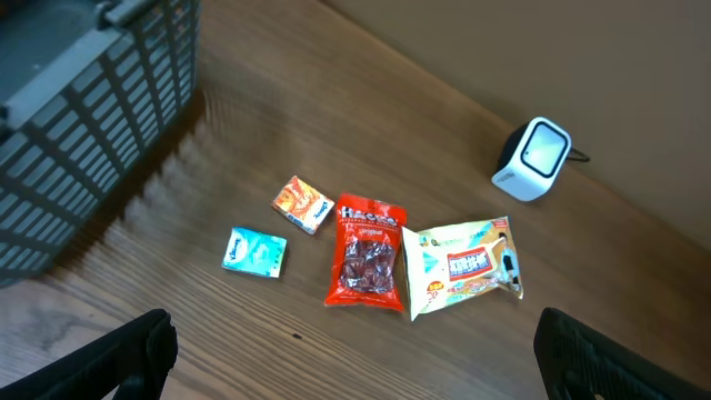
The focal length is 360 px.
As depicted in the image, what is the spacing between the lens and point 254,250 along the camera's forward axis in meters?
0.467

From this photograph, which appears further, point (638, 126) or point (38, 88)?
point (638, 126)

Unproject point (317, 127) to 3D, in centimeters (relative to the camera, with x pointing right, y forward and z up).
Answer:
(-6.3, 58.0, 11.8)

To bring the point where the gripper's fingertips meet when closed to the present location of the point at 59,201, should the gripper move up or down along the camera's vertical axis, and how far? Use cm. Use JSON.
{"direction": "up", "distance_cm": 3.3}

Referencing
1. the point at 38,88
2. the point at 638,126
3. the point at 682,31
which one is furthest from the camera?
the point at 638,126

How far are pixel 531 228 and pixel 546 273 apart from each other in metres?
0.083

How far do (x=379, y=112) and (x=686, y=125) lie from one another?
49.0 centimetres

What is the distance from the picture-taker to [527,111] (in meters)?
0.680

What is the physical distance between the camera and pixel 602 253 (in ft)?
2.248

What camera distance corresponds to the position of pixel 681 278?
2.396ft

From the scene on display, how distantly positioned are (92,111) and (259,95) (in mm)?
297

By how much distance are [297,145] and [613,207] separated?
648 millimetres

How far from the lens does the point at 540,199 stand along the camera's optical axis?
2.215 feet

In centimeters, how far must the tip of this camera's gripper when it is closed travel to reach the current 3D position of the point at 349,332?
43.5

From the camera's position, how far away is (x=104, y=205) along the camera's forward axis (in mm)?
457

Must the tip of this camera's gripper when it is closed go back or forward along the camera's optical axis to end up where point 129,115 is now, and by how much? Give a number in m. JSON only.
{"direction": "forward", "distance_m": 0.258}

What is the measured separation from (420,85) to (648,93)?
357mm

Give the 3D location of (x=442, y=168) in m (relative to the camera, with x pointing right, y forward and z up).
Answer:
(0.151, 0.630, 0.056)

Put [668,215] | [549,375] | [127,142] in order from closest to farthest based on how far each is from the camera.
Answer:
[549,375] → [127,142] → [668,215]

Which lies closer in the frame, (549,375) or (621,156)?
(549,375)

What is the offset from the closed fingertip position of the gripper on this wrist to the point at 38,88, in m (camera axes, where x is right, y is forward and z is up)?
(-0.198, 0.129, 0.104)

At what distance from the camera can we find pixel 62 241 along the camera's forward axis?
402 millimetres

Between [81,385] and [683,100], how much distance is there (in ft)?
2.443

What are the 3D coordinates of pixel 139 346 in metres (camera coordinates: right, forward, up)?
(-0.048, 0.080, -0.033)

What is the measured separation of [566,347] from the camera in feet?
0.267

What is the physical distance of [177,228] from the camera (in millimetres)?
475

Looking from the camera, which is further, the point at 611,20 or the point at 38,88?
the point at 611,20
